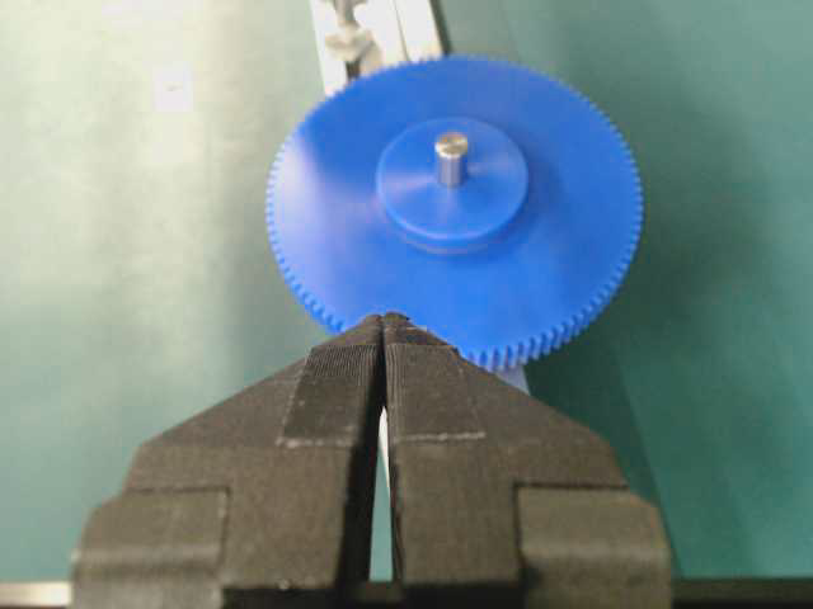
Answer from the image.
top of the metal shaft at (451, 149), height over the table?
82 millimetres

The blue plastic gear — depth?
319 millimetres

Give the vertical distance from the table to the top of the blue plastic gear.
63 millimetres

